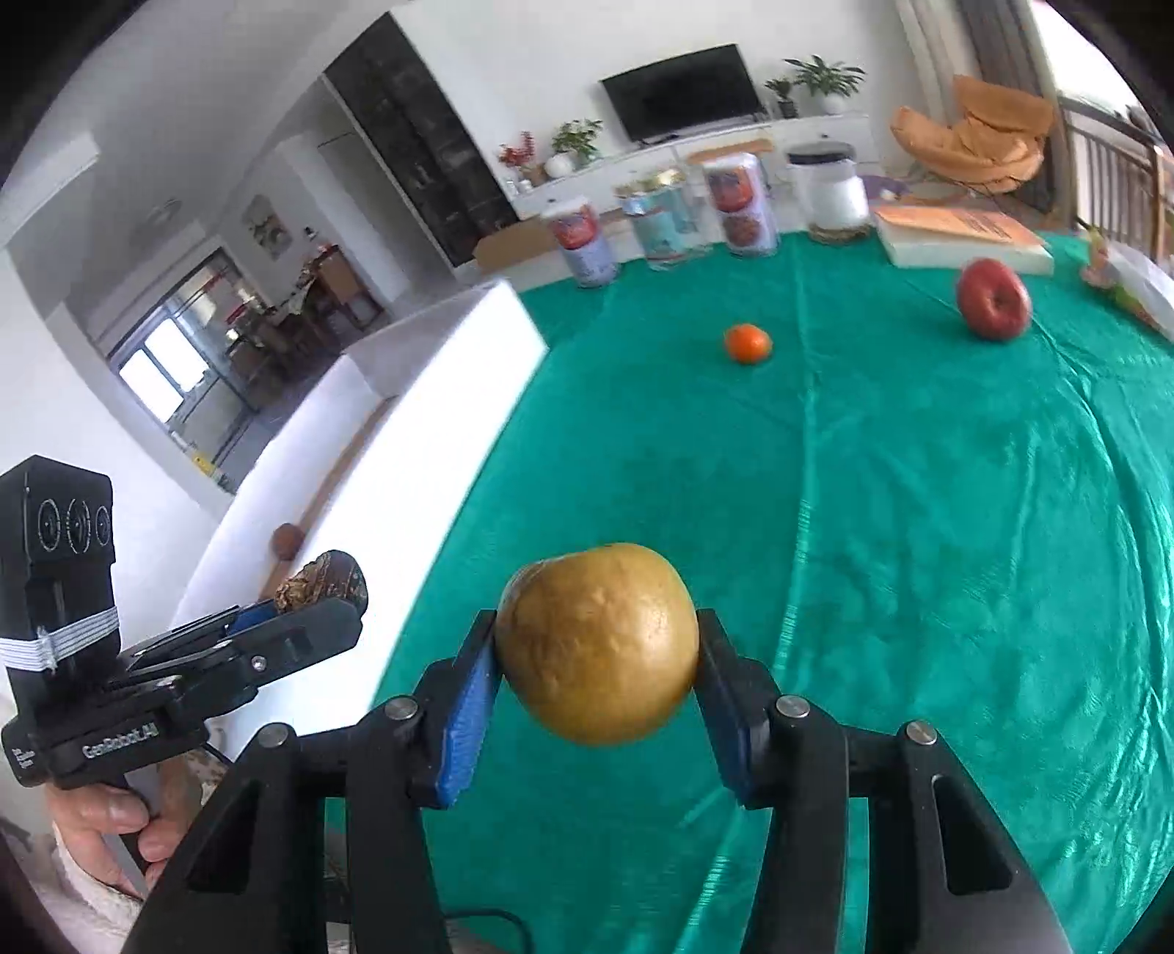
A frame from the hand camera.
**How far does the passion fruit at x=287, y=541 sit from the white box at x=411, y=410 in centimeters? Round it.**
27 centimeters.

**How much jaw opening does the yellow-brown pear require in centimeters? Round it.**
5 centimeters.

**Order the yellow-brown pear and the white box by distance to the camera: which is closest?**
The yellow-brown pear.

